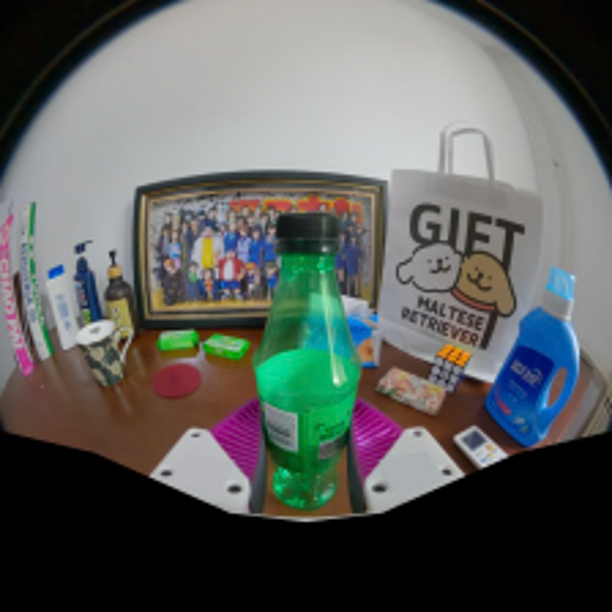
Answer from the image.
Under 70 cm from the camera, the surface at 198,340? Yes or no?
yes

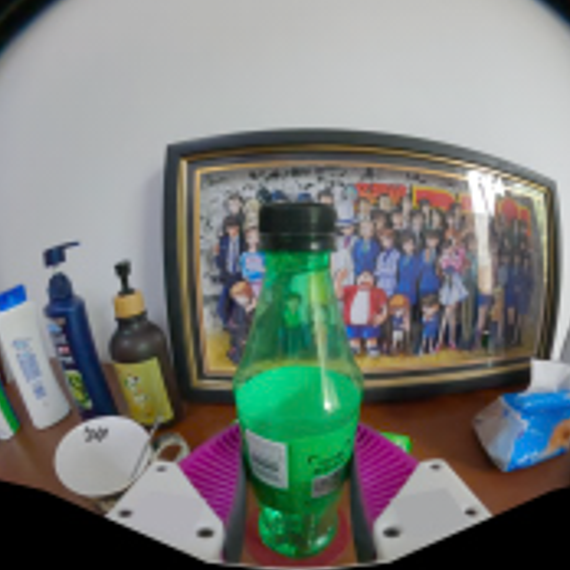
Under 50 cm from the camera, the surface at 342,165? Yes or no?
yes

